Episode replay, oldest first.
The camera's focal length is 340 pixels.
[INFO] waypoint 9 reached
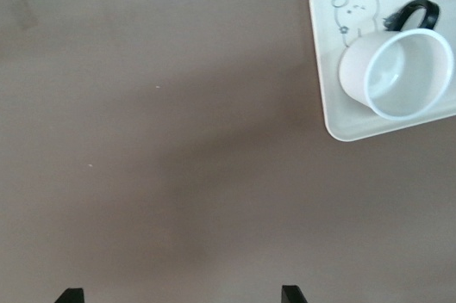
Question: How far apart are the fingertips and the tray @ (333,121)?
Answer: Around 36.6 centimetres

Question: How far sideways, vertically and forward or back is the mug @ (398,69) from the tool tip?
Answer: Right: 26.2 centimetres, up: 16.6 centimetres, forward: 28.6 centimetres

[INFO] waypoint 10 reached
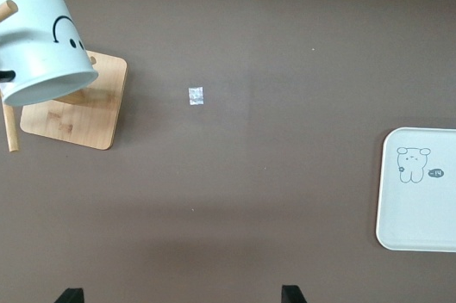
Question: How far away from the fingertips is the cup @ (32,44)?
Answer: Around 25.6 centimetres

